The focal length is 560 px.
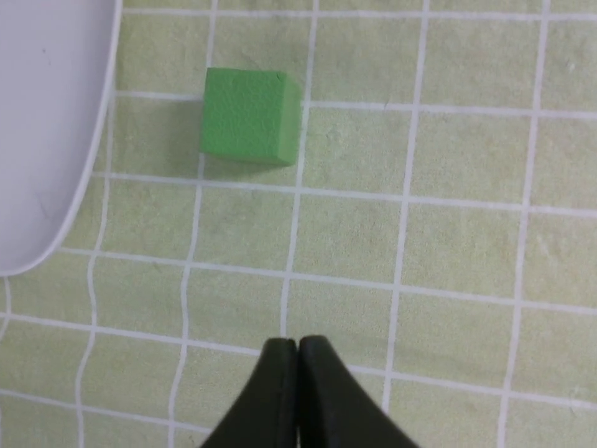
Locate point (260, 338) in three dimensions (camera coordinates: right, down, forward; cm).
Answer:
(-1.7, 5.3, 25.8)

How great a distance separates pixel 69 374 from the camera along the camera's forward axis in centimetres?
27.5

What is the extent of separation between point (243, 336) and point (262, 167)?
0.259 feet

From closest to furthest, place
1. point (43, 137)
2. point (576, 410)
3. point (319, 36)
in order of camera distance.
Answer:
point (576, 410), point (319, 36), point (43, 137)

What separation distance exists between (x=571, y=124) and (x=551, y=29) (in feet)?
0.130

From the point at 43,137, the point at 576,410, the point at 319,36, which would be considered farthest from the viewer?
the point at 43,137

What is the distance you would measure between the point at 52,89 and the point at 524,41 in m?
0.218

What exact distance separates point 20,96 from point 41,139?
2.5 cm

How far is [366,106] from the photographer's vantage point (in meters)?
0.251

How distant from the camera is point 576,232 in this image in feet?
0.768

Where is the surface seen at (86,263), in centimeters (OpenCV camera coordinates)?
(-10.5, 2.0, 27.5)

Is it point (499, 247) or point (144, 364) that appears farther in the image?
point (144, 364)

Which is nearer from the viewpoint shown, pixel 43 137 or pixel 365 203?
pixel 365 203

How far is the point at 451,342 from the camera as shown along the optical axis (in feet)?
0.794

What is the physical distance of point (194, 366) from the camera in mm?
264

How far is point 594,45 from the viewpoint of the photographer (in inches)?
9.24

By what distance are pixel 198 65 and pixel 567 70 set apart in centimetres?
15.9

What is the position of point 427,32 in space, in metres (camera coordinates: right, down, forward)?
(0.055, -0.082, 0.247)

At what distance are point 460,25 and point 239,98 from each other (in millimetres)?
99

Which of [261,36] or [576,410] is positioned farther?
[261,36]

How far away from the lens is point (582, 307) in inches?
9.17

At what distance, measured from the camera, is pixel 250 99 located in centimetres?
22.5

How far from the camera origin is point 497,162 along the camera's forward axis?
24.0 centimetres
